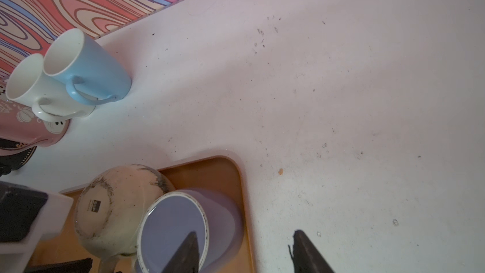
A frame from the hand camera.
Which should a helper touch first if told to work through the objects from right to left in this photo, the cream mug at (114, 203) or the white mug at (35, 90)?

the cream mug

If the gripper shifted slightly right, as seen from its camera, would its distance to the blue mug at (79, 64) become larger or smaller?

larger

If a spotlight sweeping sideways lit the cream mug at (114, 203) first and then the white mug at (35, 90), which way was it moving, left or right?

left

